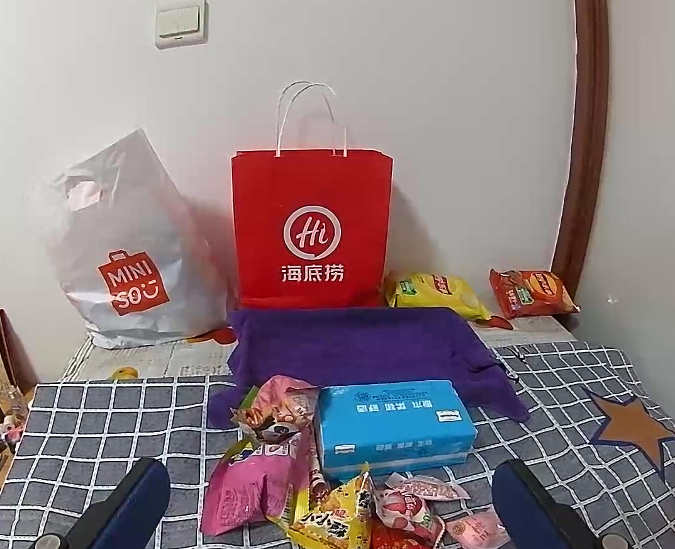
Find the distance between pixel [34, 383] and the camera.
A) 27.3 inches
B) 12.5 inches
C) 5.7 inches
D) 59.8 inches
A)

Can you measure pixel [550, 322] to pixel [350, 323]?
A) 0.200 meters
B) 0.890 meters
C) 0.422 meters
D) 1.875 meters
C)

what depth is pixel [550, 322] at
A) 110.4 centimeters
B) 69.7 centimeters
B)

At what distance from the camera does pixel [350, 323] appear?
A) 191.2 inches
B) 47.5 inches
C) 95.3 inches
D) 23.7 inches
D)

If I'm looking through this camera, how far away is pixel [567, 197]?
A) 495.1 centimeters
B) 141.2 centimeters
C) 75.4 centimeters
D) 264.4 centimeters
C)

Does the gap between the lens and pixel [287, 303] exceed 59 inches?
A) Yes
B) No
B)

